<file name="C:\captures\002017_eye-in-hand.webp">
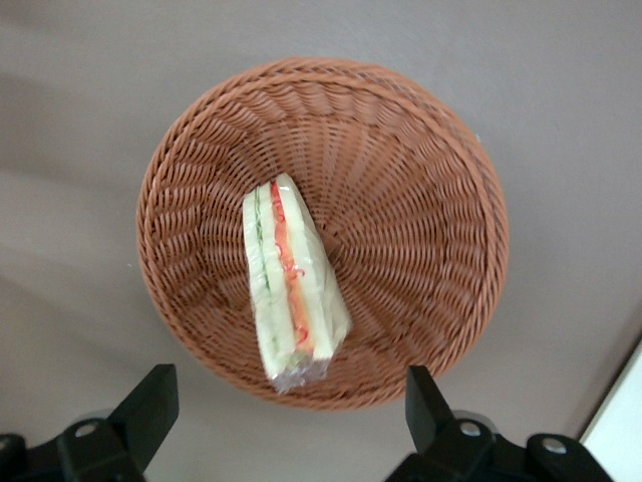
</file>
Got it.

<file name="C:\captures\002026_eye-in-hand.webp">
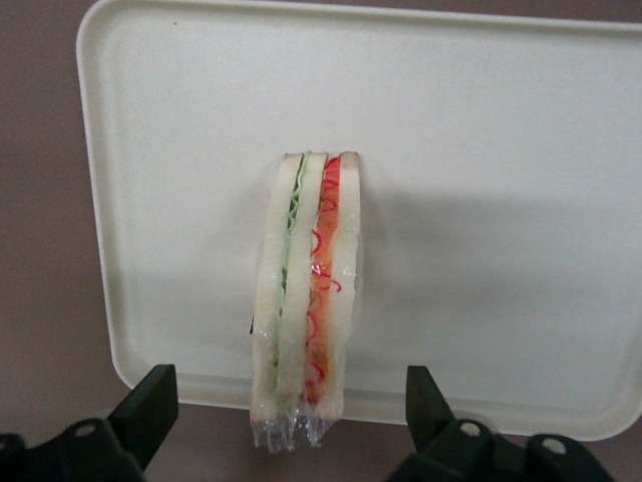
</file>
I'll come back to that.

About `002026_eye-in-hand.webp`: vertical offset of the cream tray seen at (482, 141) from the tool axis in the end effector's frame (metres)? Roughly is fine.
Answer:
Up 0.10 meters
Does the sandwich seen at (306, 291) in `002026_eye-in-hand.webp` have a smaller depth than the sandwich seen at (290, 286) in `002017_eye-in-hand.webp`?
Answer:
Yes
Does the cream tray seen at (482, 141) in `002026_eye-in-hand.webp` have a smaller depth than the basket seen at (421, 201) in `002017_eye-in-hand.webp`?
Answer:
Yes
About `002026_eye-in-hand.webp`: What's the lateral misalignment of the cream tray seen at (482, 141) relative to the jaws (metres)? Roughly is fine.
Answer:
Right 0.11 meters
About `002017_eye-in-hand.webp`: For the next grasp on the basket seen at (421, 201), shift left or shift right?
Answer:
Right
